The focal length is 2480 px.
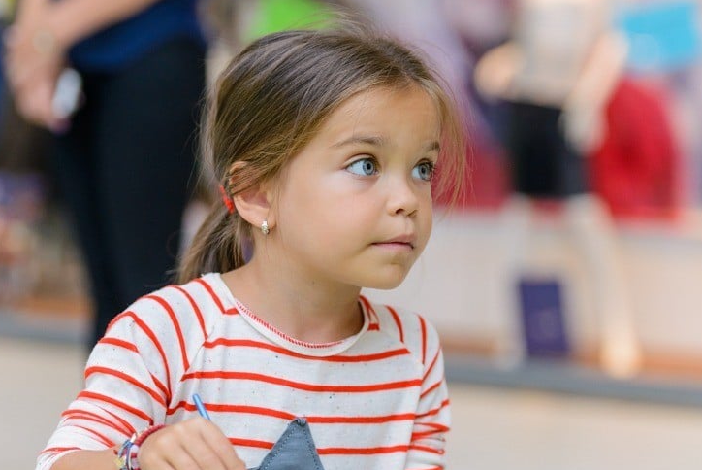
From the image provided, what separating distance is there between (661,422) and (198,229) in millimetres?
4089

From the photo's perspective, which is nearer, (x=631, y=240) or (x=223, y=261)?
(x=223, y=261)

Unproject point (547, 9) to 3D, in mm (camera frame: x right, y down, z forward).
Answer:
(645, -741, 8152)

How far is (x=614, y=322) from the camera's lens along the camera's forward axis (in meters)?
8.17

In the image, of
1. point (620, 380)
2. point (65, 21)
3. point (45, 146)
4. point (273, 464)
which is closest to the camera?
point (273, 464)

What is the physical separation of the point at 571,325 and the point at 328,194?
21.3ft

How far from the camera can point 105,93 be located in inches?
151

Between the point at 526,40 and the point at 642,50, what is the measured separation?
501 millimetres

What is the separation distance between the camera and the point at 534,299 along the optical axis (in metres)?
8.27

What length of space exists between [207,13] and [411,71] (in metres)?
6.78

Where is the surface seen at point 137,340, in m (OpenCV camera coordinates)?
(-0.19, 0.09, 2.20)

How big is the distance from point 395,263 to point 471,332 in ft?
23.7

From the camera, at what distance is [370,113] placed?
227 cm

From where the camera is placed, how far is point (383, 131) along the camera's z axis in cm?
226

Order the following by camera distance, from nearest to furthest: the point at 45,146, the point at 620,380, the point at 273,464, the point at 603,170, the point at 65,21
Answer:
the point at 273,464
the point at 65,21
the point at 620,380
the point at 603,170
the point at 45,146

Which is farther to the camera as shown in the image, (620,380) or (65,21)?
(620,380)

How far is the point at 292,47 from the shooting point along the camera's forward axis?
93.1 inches

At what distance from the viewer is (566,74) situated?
8050 millimetres

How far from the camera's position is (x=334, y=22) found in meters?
2.73

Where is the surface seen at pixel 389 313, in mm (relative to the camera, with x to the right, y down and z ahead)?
(40, 81, 2576)

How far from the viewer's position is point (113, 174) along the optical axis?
12.2ft

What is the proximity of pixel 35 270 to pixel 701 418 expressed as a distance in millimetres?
4390

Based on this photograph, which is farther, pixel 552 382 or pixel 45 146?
pixel 45 146
